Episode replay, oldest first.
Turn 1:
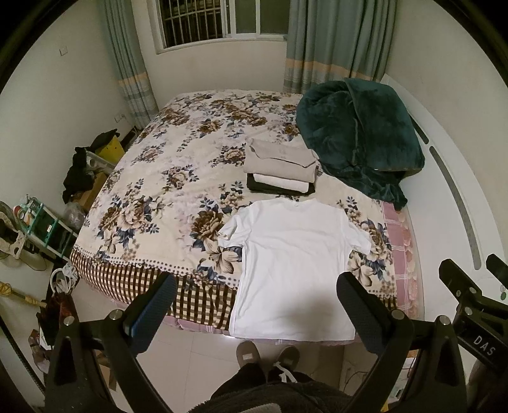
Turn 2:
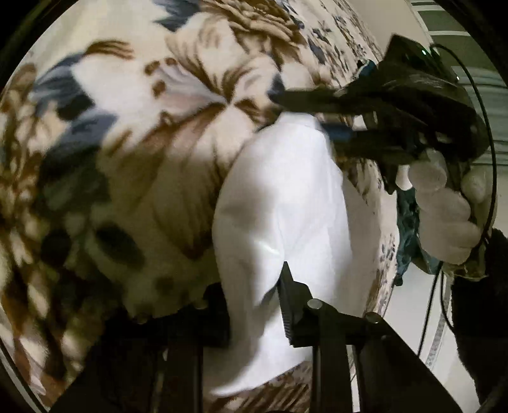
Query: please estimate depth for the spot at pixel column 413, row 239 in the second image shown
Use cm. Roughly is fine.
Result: Around 61 centimetres.
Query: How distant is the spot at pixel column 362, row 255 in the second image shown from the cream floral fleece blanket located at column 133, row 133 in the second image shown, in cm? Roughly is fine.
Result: Around 34 centimetres.
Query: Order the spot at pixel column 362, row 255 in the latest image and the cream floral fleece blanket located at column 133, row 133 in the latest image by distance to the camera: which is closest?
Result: The cream floral fleece blanket located at column 133, row 133 in the latest image.
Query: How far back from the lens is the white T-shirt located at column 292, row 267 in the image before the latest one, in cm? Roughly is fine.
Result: Around 69 centimetres.
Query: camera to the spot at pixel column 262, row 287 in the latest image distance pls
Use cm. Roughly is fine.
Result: Around 10 centimetres.
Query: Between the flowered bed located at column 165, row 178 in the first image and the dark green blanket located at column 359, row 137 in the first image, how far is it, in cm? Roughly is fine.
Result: Around 103 centimetres.
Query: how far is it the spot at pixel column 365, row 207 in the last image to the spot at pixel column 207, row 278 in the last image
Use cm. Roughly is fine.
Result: Around 29 centimetres.
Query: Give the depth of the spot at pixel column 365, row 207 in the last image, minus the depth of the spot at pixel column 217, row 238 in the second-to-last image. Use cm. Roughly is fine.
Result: -46 centimetres.
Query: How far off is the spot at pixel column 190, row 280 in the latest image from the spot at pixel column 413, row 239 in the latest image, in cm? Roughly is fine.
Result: Around 86 centimetres.
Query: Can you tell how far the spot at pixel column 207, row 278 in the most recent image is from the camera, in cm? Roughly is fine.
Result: Around 11 centimetres.
